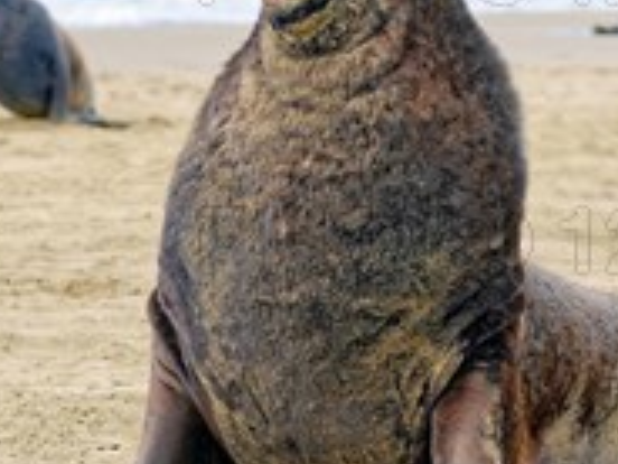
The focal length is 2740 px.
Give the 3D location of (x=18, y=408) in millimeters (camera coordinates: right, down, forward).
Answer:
(-695, 423, 6666)

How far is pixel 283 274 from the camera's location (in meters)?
5.07

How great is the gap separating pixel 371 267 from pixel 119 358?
2.52 m

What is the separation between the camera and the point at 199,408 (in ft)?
17.5

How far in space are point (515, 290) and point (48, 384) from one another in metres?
2.07

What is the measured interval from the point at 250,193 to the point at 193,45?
54.8ft

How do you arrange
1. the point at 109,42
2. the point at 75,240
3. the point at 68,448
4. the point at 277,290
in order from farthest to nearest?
1. the point at 109,42
2. the point at 75,240
3. the point at 68,448
4. the point at 277,290

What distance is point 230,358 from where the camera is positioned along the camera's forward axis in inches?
203

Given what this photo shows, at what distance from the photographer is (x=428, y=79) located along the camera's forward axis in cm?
519

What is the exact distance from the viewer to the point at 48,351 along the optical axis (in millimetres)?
7557

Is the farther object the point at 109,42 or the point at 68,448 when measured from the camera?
the point at 109,42

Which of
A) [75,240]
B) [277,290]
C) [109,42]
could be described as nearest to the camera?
[277,290]

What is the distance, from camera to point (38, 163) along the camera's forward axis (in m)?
13.0

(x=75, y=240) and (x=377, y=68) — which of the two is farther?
(x=75, y=240)

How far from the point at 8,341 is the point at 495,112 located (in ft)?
9.01

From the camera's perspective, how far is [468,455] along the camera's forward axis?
5085mm

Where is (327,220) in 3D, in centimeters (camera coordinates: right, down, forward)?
(3, -2, 505)

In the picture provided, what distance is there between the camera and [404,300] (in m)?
5.11

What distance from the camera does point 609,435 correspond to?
5.60m

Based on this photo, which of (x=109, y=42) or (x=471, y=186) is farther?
(x=109, y=42)

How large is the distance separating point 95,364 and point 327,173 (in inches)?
95.6

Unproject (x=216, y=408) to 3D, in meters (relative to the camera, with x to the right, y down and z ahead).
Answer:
(-0.18, 0.34, 5.26)

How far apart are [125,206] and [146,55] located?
9.61 m
